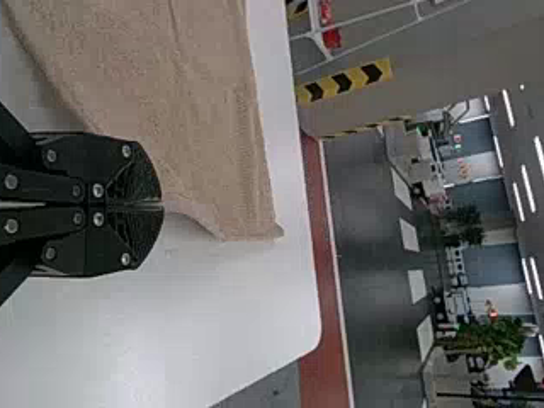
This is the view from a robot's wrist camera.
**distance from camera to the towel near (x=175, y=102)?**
1.2 ft

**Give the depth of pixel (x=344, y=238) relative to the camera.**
11.3 ft

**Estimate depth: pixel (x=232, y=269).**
1.3 ft

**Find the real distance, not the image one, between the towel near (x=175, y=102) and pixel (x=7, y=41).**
0.4 ft

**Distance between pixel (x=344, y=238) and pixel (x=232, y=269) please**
10.3 ft

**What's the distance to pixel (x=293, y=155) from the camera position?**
2.0 ft

